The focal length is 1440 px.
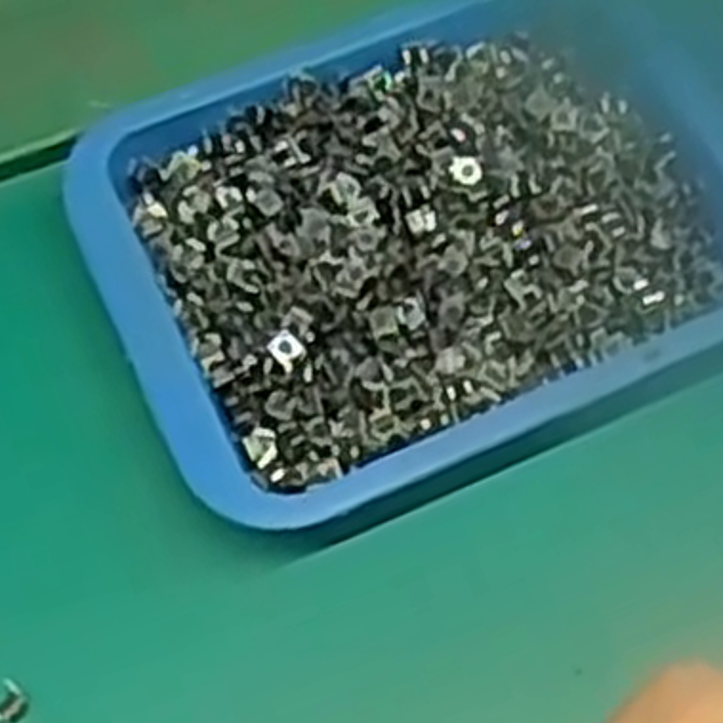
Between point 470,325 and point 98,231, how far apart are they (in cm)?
9.0

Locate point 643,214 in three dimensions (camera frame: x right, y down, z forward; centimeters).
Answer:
(6.9, -3.6, 35.5)

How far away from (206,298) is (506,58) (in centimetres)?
10.3

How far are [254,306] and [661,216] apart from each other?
0.336 feet

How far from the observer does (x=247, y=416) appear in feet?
1.088

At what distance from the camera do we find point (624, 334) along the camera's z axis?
0.342 metres

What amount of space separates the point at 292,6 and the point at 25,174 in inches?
3.40

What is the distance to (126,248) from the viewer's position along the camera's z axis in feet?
1.134

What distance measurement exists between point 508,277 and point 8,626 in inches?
5.53

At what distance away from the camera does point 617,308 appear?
344 mm

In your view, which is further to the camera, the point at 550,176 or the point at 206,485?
the point at 550,176

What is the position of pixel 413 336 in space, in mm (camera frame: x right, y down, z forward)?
(12, -6, 338)

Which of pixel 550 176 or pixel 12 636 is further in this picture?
pixel 550 176

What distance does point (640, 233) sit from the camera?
352 mm

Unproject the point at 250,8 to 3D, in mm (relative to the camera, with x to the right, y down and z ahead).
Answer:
(-30, -95, 400)

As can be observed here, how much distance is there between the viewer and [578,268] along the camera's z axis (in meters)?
0.347

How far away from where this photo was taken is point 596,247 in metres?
0.349

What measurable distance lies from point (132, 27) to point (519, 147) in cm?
11.1

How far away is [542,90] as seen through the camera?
1.215 feet

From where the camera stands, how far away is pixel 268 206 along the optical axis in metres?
0.353
